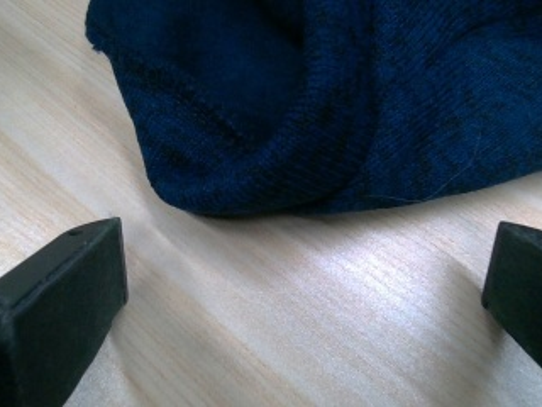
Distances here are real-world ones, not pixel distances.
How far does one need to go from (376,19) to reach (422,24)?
1.2 centimetres

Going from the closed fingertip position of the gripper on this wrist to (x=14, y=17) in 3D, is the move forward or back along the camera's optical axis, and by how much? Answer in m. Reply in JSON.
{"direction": "forward", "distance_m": 0.034}

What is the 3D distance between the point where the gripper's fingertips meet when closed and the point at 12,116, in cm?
10.4

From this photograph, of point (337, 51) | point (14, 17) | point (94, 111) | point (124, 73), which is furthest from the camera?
point (14, 17)

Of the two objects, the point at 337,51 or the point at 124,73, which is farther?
the point at 124,73

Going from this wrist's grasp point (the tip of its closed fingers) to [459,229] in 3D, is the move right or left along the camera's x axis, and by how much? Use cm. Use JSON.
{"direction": "right", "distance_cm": 4.8}

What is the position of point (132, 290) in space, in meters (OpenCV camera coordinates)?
(-0.037, 0.024, 0.099)

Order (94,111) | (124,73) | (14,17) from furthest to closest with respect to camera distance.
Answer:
(14,17), (94,111), (124,73)

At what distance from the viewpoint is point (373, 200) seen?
0.098 metres

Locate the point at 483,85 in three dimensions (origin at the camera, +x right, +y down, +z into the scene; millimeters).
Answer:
(52, -29, 91)

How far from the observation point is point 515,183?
0.114 meters

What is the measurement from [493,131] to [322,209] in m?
0.050

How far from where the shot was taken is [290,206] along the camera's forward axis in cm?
10.6

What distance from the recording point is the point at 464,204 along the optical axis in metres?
0.111

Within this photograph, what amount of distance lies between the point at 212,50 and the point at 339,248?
67mm

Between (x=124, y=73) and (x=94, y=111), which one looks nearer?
(x=124, y=73)

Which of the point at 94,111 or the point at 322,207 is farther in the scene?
the point at 94,111

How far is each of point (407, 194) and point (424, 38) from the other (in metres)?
0.039

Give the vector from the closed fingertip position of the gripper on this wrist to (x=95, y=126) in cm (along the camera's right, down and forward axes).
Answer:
(-6.7, -3.2, 1.0)

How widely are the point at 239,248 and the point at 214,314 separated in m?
0.019

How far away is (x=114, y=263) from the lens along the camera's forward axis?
0.079 metres

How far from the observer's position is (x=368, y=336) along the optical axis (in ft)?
0.311

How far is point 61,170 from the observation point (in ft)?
0.378

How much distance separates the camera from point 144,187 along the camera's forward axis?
11.3 cm

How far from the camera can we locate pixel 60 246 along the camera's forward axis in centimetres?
6.8

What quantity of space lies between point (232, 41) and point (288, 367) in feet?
0.307

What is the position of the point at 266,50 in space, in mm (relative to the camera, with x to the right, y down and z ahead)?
(-1, -44, 106)
